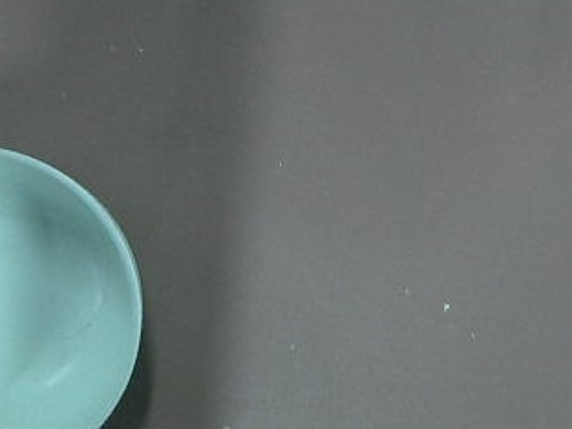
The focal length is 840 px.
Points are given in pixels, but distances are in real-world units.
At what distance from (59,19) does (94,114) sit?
46mm

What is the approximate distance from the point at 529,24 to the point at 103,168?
205mm

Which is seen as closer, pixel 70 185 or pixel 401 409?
pixel 70 185

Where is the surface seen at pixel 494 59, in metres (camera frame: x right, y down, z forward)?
(0.095, -0.071, 0.376)

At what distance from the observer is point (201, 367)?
15.62 inches

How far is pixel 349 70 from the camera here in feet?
1.249

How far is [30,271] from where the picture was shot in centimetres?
39.7

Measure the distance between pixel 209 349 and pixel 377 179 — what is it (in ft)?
0.361

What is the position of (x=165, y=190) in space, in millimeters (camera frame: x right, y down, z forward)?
(-55, -11, 392)

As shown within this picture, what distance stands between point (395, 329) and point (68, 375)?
14.9 centimetres

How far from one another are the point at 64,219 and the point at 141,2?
104 mm

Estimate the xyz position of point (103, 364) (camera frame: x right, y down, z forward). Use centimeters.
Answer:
(-7.9, 6.5, 37.7)

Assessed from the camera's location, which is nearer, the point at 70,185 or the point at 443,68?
the point at 70,185

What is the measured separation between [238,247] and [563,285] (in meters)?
0.150

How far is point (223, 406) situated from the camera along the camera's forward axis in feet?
1.303

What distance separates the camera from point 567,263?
0.382 meters

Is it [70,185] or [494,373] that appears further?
[494,373]

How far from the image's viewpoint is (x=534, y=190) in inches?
14.96

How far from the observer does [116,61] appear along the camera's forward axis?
0.388 m

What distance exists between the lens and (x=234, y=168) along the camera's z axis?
38.8cm

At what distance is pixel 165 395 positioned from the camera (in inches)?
15.70
